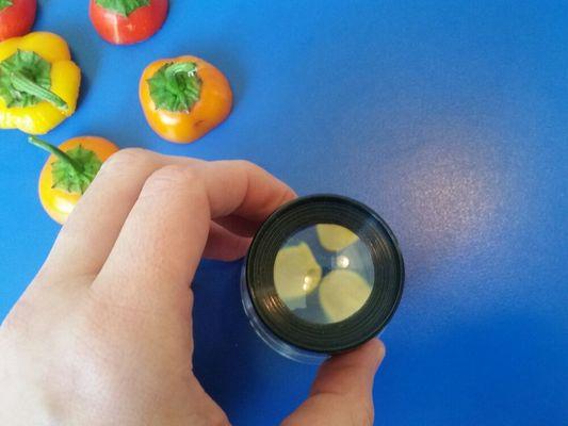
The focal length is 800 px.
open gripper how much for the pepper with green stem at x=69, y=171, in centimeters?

3.2 cm

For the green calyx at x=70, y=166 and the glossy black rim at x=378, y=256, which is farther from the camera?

the green calyx

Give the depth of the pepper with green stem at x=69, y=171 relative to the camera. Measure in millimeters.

285 mm

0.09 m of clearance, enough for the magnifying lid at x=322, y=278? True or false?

true

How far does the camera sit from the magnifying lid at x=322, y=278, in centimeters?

22.2 cm

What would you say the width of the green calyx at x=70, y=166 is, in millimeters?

17 mm

